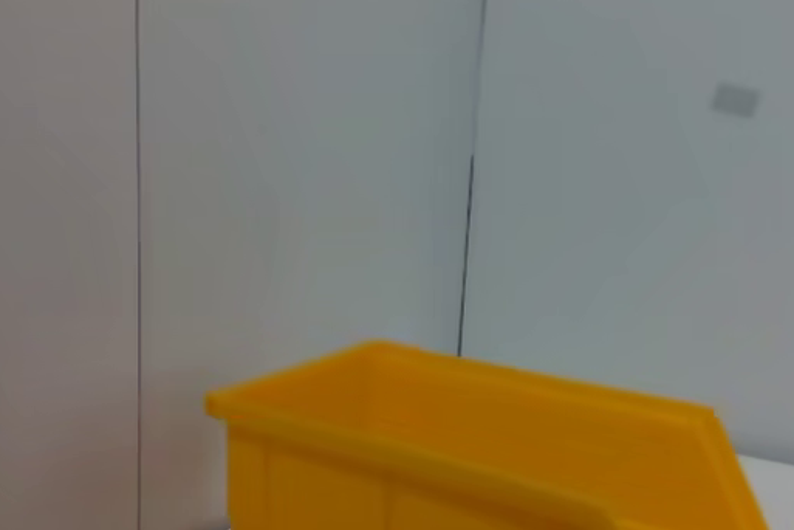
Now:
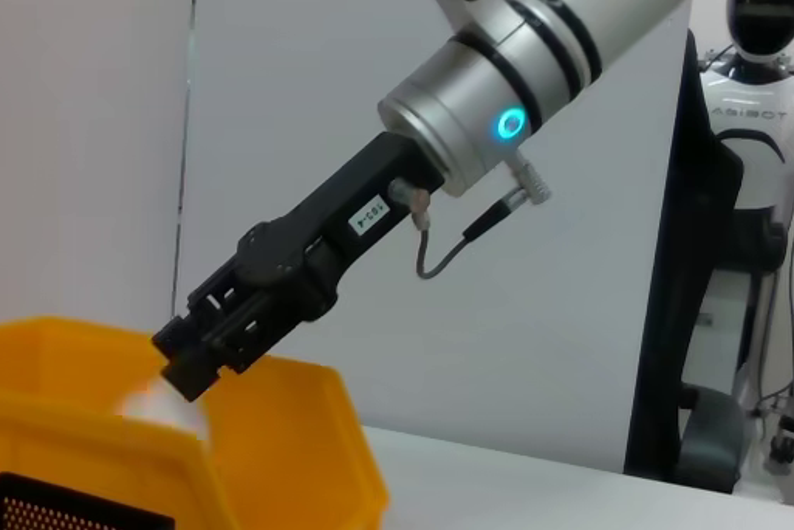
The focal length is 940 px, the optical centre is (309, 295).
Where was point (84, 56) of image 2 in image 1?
[385, 65]
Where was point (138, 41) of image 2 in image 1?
[433, 42]
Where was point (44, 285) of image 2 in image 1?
[350, 300]
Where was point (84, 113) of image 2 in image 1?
[385, 124]
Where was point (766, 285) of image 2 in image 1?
out of view
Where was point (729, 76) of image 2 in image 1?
out of view
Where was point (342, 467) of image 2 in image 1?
[723, 517]
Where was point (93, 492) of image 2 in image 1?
out of view
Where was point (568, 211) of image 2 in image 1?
out of view
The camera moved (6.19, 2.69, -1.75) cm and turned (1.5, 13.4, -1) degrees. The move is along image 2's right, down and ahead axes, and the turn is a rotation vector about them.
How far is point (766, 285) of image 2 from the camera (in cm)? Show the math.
Same point in image 1: out of view, so can't triangulate
Depth ≈ 233.0 cm
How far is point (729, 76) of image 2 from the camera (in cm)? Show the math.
Same point in image 1: out of view, so can't triangulate
Depth ≈ 218.4 cm
